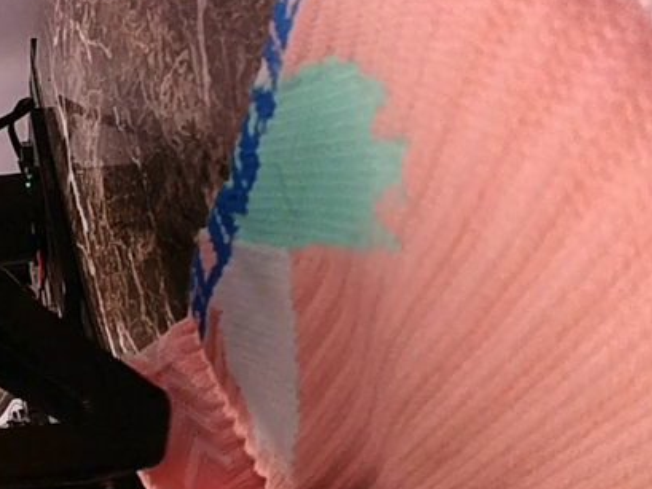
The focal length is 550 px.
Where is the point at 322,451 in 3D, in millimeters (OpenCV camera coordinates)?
(0, 30, 74)

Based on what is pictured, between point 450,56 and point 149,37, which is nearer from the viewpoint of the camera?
point 450,56

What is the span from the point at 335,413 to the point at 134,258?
118 millimetres

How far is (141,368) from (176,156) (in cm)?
5.1

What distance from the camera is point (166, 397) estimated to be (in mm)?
101

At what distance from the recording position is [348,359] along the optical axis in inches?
2.60

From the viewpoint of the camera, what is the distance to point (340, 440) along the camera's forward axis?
0.070 m

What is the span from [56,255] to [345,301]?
0.280 m

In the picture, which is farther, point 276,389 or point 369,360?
point 276,389

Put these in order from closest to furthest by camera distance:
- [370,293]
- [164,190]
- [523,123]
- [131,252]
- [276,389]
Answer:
[523,123], [370,293], [276,389], [164,190], [131,252]

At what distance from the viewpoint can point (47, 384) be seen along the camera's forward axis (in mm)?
92

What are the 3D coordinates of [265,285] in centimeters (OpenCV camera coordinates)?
(-0.9, 0.6, 8.4)

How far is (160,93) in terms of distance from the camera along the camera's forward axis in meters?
0.132

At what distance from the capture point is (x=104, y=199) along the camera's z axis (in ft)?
0.654

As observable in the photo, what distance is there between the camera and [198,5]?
10.8 centimetres

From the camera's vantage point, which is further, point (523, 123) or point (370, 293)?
point (370, 293)

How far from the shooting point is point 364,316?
6.2cm

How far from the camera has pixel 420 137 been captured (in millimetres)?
50

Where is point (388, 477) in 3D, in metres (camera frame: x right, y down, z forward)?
(0.008, 0.027, 0.060)

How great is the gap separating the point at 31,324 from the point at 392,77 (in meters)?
0.080

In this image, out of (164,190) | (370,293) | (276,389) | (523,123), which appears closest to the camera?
(523,123)

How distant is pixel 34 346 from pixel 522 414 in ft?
0.282
